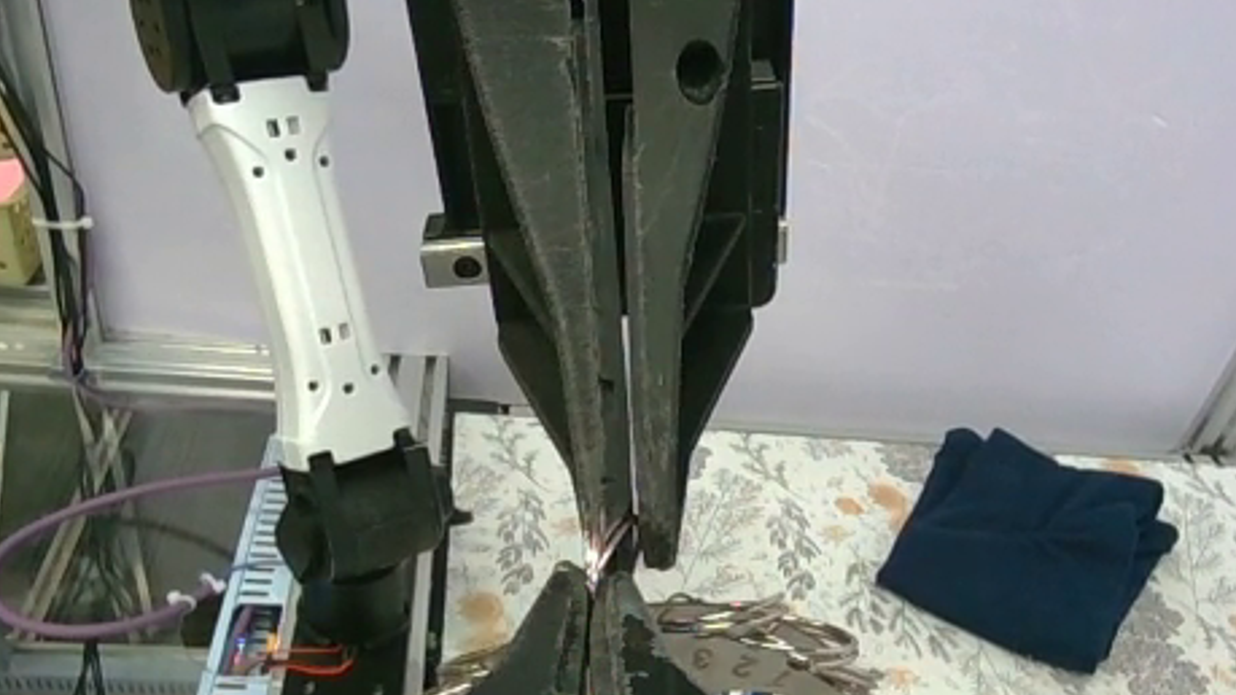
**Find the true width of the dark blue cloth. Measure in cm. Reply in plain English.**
The dark blue cloth is roughly 16.9cm across.

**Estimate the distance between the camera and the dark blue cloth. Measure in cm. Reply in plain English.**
The dark blue cloth appears at a camera distance of 76.1cm.

